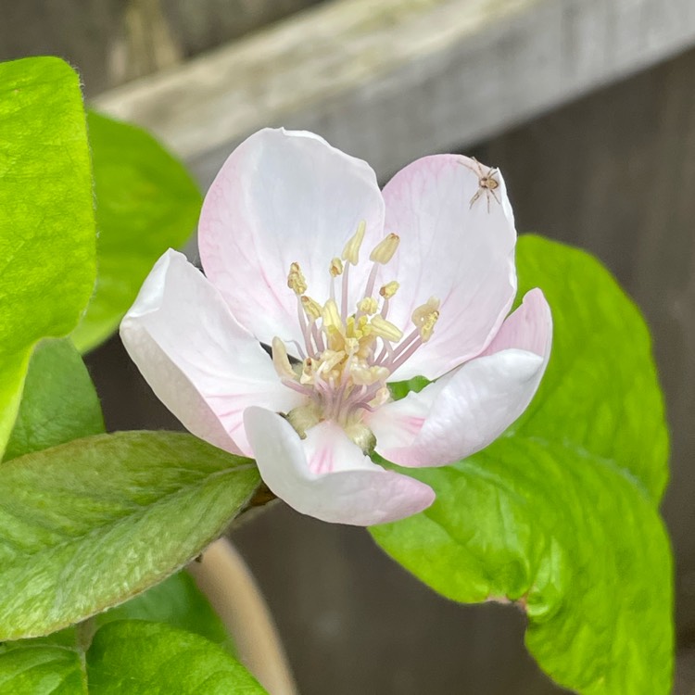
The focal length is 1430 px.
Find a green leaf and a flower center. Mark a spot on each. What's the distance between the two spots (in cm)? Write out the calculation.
Green leaf: pixel (596, 365), depth ≈ 18.1 cm
Flower center: pixel (348, 344), depth ≈ 16.3 cm
Difference in the image plane ≈ 3.1 cm
Depth difference = 18.1 - 16.3 = 1.8 cm
Distance = √(difference in the image plane² + depth difference²) = √(3.1² + 1.8²) = 3.6 cm
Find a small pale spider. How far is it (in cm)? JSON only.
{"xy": [485, 183], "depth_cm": 14.6}
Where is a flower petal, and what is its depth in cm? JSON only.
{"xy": [450, 259], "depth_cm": 15.7}
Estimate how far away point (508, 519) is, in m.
0.16
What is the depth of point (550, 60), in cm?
24.3
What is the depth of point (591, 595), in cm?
16.5
